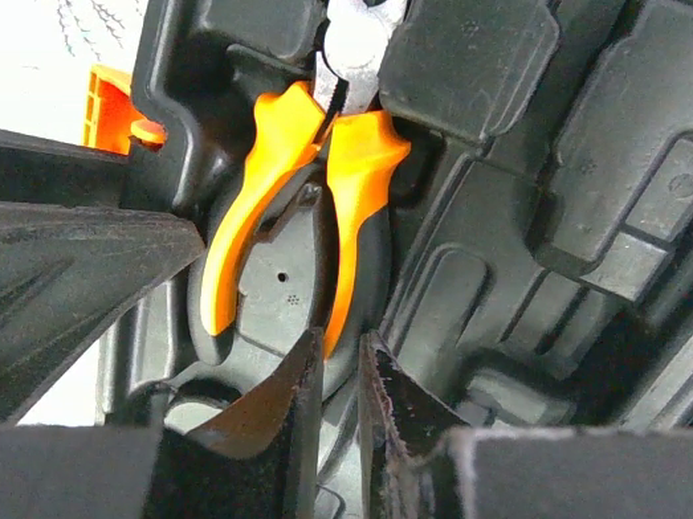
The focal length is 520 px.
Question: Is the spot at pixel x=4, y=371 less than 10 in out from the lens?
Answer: yes

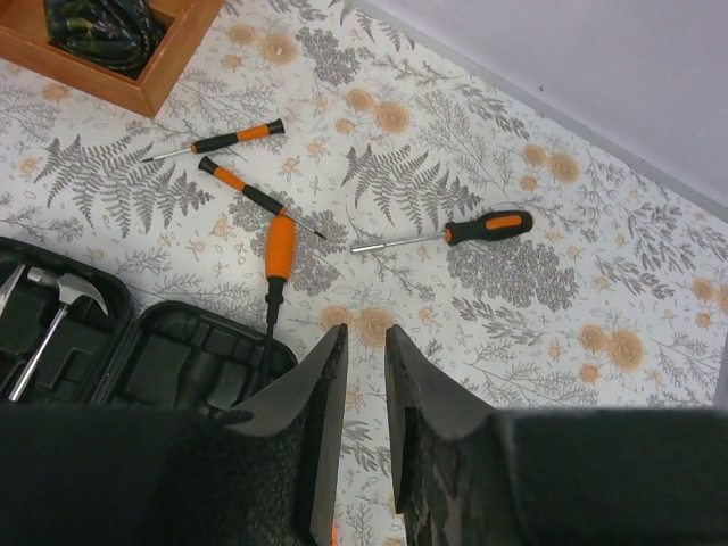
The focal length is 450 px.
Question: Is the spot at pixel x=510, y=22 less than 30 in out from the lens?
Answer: yes

